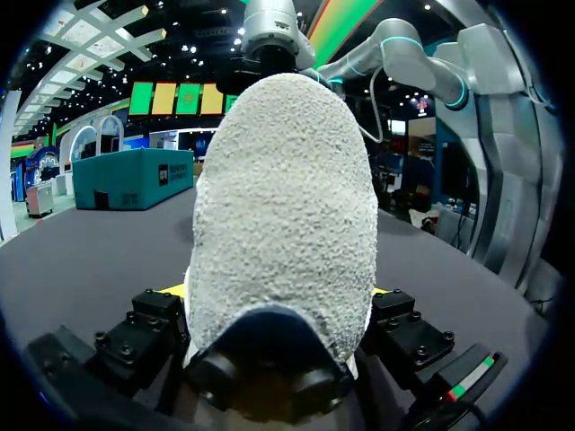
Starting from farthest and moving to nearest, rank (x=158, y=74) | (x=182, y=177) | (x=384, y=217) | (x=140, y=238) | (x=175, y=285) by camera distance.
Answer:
(x=158, y=74), (x=182, y=177), (x=384, y=217), (x=140, y=238), (x=175, y=285)

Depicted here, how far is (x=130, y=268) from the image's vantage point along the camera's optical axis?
0.152 m

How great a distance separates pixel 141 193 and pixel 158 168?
92 millimetres

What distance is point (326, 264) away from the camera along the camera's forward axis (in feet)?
0.176

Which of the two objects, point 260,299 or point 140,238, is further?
point 140,238

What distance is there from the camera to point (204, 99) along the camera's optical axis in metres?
4.334

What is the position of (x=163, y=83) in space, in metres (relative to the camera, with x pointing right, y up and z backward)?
(-3.273, 3.694, -3.657)

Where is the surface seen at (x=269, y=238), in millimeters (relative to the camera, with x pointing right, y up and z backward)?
(-3, -7, -54)

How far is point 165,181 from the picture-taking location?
0.450 metres

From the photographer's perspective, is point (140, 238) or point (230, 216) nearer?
point (230, 216)

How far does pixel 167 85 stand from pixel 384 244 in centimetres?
606.3

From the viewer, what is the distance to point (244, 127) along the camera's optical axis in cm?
5.9

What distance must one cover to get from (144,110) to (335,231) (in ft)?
19.613

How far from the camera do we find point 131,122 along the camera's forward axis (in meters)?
3.642

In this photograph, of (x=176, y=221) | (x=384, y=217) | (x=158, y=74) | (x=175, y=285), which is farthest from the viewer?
(x=158, y=74)

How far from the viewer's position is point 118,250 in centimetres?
17.9

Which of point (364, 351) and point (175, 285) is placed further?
point (175, 285)

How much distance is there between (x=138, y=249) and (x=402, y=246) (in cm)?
37.9

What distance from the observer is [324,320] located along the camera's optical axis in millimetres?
51

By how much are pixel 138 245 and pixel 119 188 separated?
0.246 m

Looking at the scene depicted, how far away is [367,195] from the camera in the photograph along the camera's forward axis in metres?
0.061

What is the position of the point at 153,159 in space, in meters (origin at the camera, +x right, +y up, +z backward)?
(-0.302, 0.130, -0.367)

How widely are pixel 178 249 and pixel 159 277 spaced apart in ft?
0.210
